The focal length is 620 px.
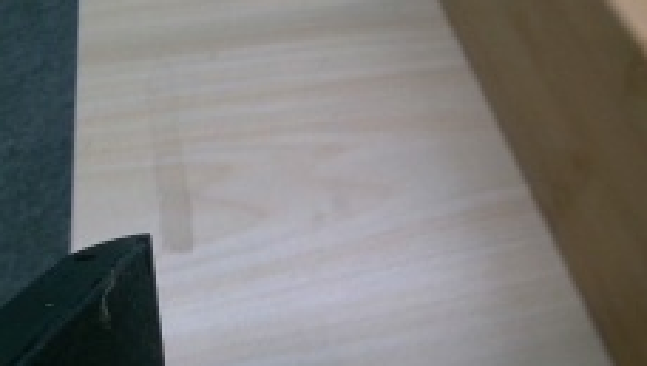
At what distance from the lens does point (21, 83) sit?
1101 mm

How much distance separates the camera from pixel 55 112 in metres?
1.057

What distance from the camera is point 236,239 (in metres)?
0.193

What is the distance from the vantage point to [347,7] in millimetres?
261

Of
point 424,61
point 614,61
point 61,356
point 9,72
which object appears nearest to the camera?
point 61,356

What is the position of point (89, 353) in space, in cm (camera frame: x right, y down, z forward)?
(-2.8, 2.1, 7.5)

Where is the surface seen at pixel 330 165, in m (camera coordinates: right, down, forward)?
(0.003, -0.005, 0.209)

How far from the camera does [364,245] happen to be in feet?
0.621

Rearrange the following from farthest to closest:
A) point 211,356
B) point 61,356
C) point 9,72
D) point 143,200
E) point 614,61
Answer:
point 9,72 > point 143,200 > point 211,356 > point 614,61 > point 61,356

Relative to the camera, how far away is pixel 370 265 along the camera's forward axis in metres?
0.185

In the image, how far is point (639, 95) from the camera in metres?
0.137

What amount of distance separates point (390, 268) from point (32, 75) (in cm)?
108.2

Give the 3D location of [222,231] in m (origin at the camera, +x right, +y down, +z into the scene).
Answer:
(-0.031, 0.015, 0.194)

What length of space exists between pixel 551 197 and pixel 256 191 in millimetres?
94

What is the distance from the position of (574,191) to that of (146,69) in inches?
6.33

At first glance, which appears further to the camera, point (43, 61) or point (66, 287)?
point (43, 61)

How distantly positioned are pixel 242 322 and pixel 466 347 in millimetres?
64

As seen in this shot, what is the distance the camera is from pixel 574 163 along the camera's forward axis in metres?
0.170

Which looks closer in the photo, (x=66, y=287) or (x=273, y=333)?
(x=66, y=287)

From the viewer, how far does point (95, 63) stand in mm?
244

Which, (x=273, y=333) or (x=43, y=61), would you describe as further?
(x=43, y=61)

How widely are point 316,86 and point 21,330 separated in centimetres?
17.5

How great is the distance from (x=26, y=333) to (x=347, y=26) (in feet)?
0.677
